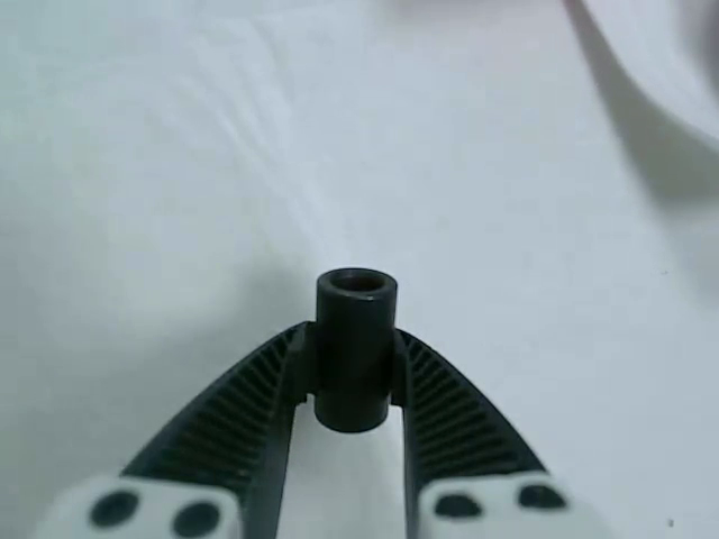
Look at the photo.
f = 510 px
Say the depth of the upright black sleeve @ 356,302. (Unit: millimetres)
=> About 117 mm
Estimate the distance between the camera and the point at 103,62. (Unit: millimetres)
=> About 158 mm
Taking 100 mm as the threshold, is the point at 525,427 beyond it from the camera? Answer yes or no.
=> Yes
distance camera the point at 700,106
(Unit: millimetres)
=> About 170 mm
